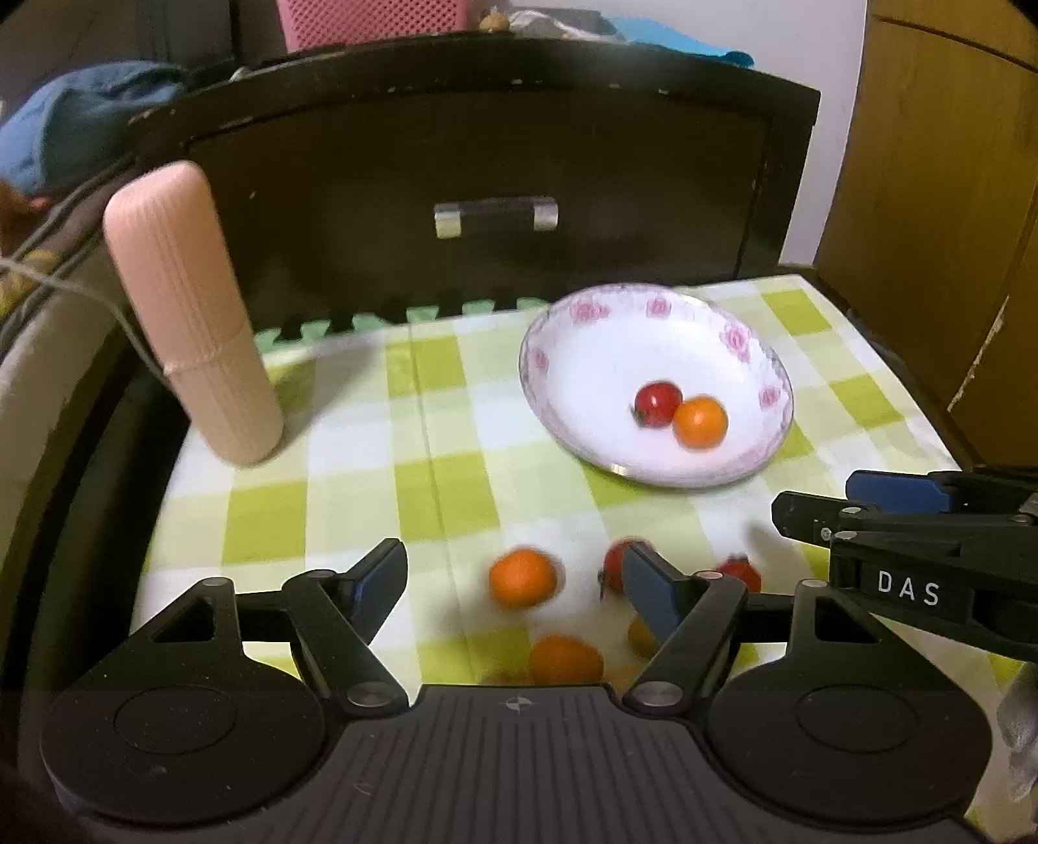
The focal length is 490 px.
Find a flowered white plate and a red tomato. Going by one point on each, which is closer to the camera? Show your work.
Flowered white plate: pixel (603, 341), depth ≈ 35.0 cm
Red tomato: pixel (657, 400), depth ≈ 28.9 cm
Depths: 28.9 < 35.0
Closer to the camera: red tomato
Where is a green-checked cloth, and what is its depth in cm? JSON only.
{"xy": [416, 437], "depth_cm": 30.6}
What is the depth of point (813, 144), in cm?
66.3
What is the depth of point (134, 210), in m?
0.147
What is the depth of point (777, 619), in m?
0.085
